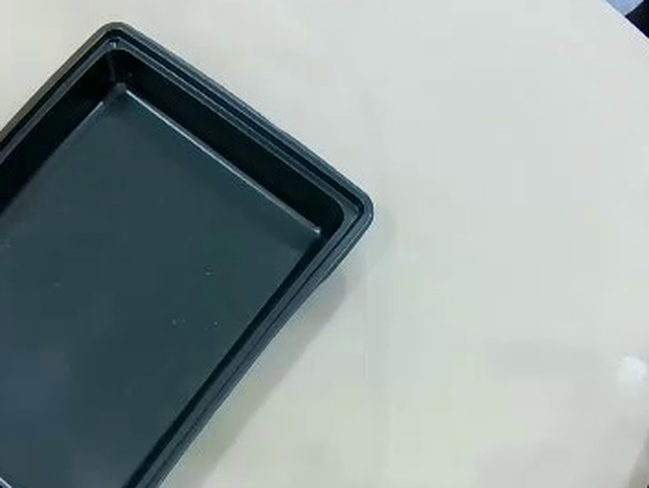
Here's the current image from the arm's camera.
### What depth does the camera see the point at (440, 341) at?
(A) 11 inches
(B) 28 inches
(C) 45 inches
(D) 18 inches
A

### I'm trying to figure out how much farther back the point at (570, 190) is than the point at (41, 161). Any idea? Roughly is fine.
2 inches

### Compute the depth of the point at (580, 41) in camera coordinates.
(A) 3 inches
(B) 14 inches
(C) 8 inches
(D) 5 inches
B

